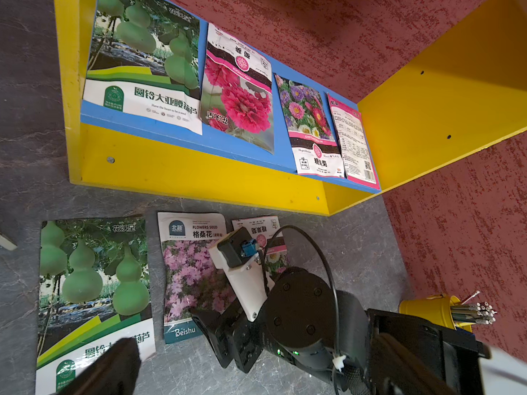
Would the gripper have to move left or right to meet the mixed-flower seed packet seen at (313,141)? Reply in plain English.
Relative to my fingers, the mixed-flower seed packet seen at (313,141) is on my right.

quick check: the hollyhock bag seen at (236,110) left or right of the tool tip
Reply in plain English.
Relative to the end effector, the hollyhock bag seen at (236,110) falls on the left.

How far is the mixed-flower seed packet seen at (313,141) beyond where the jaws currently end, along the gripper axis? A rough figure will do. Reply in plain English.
In the gripper's forward direction, the gap from the tips to the mixed-flower seed packet seen at (313,141) measures 34 cm.

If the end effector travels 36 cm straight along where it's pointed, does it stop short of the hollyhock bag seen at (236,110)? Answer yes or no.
no

